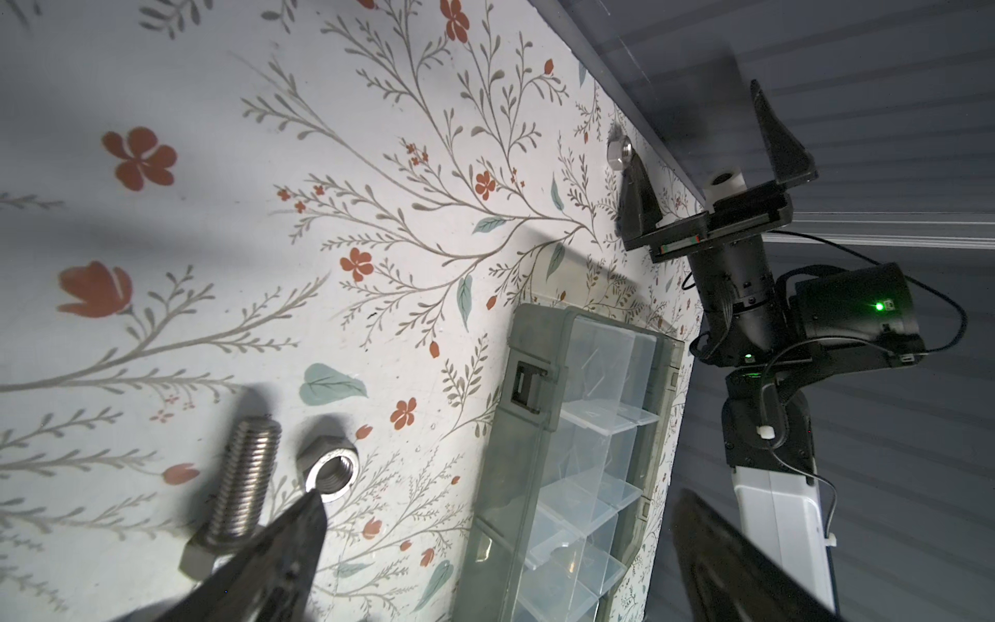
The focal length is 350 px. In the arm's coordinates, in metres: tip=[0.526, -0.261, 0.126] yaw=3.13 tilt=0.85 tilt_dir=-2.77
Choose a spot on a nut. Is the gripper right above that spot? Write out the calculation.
Nut: at (329, 458)
Going straight down, the gripper lands at: (333, 398)
Offset right in the picture ~ -0.008 m
Offset up in the picture ~ -0.021 m
Picture right, in the arm's axes = (cos(yaw), sin(yaw)) = (cos(3.13), sin(3.13)) = (-1.000, 0.012)
Picture up, in the arm's axes = (-sin(yaw), cos(yaw)) = (-0.012, -1.000)
Move = offset right * picture right + offset up * picture up = -0.008 * (-1.000, 0.012) + (-0.021) * (-0.012, -1.000) = (0.008, 0.021) m
Target = tip + move = (0.526, -0.261) + (0.008, 0.021) = (0.534, -0.240) m
Distance to move = sqrt(0.008**2 + 0.021**2) = 0.022 m
Lined up (within 0.02 m)? 0.022 >= 0.02, so no
